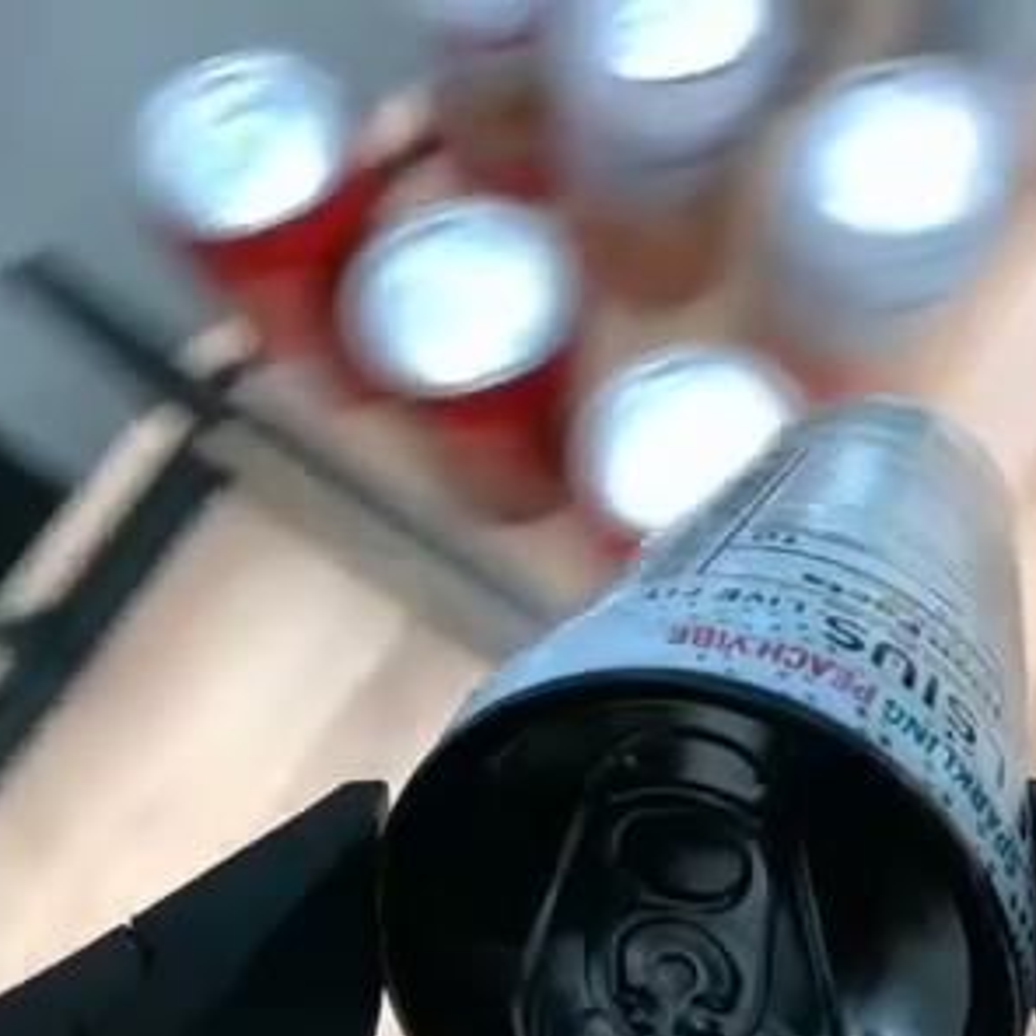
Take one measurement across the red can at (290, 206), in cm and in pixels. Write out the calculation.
Physical span: about 5.6 cm
Edges: (205, 275), (355, 154)
Span in the image = sqrt((355 - 205)^2 + (275 - 154)^2) = 193 px
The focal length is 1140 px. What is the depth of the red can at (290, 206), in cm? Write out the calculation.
Depth = focal length * physical span / span in the image = 1140 * 5.6 / 193 = 33.1 cm
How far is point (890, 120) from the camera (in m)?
0.316
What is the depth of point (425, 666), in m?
0.455
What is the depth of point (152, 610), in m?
0.462
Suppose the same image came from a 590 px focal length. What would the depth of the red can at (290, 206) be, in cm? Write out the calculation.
Depth = focal length * physical span / span in the image = 590 * 5.6 / 193 = 17.1 cm
